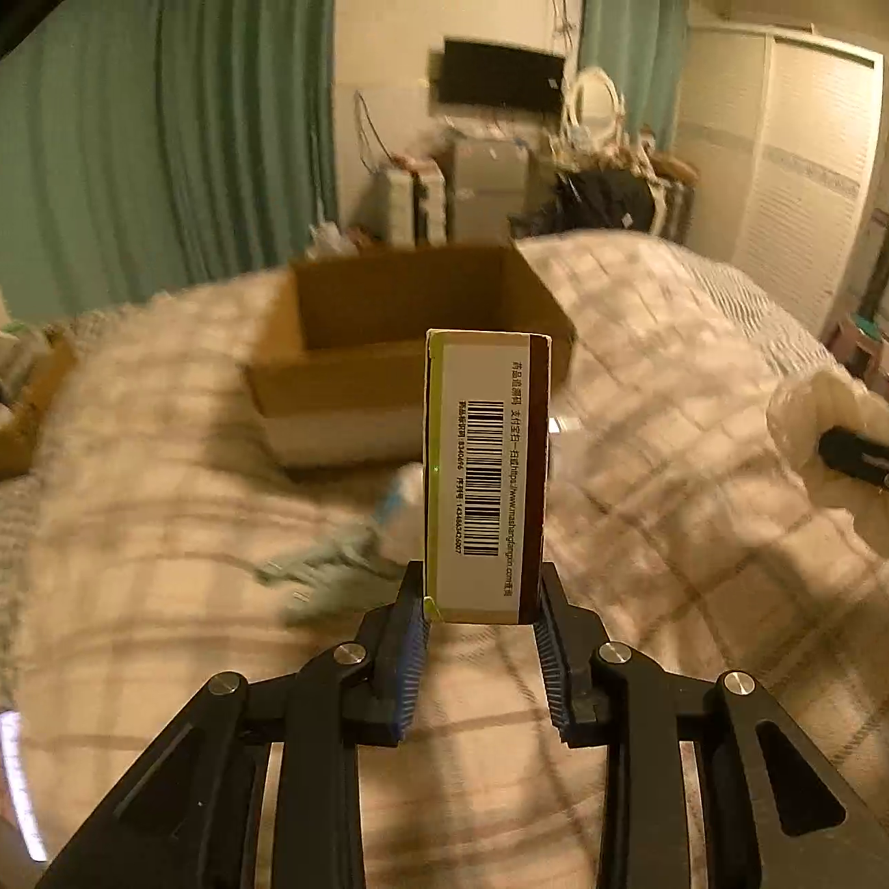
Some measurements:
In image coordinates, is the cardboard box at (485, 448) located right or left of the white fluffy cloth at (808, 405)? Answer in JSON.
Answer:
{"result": "left"}
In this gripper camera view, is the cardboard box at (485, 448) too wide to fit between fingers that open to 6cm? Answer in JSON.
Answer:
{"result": false}
